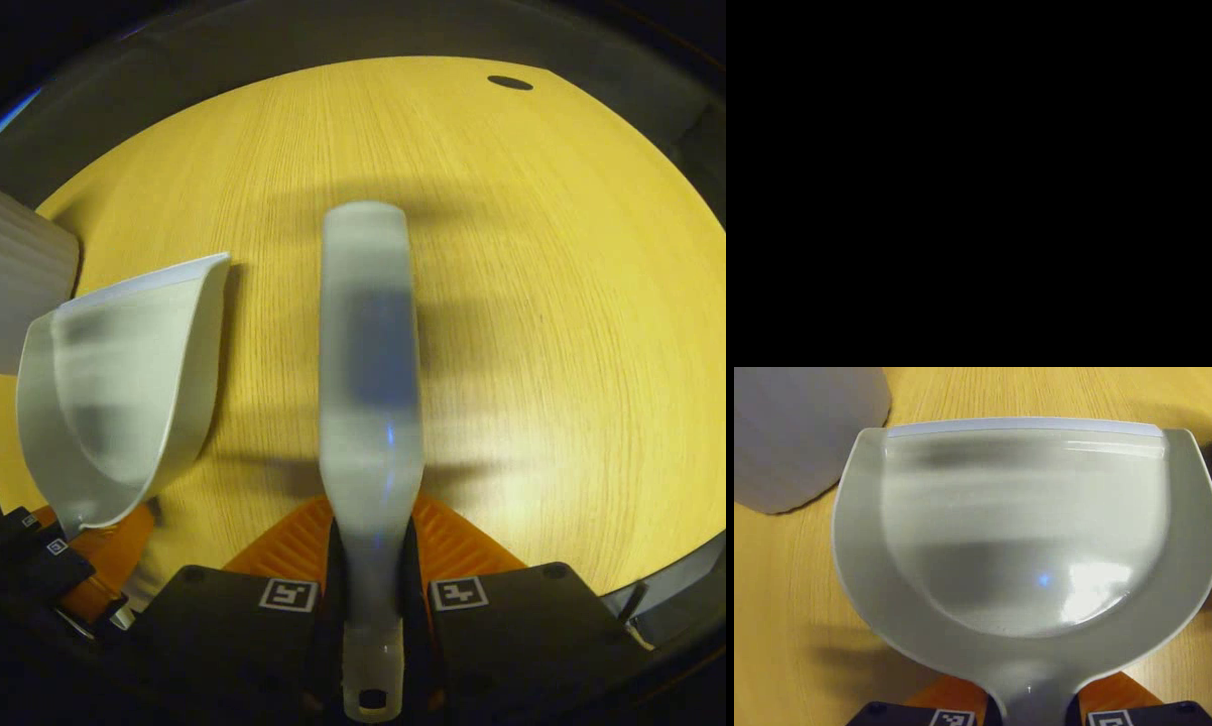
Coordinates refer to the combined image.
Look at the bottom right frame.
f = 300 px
**Compute the norm of the vector from pixel (1122, 577) to pixel (987, 519). Use cm.**
About 7.7 centimetres

**Tell me if pixel (885, 599) is nearer to the camera than 10 centimetres. Write 1 for yes and 0 for no.**
0

**Between pixel (883, 486) and pixel (885, 599), how far is it, in cm?**
About 7.2 centimetres

**Along the viewing direction, how far away is pixel (1122, 577), in cm?**
About 13.1 centimetres

**Estimate how far from the lens pixel (1046, 510) is. Use cm.**
About 14.2 centimetres

**Of the two, pixel (883, 486) and pixel (858, 568), which one is farther back?**
Pixel (883, 486)

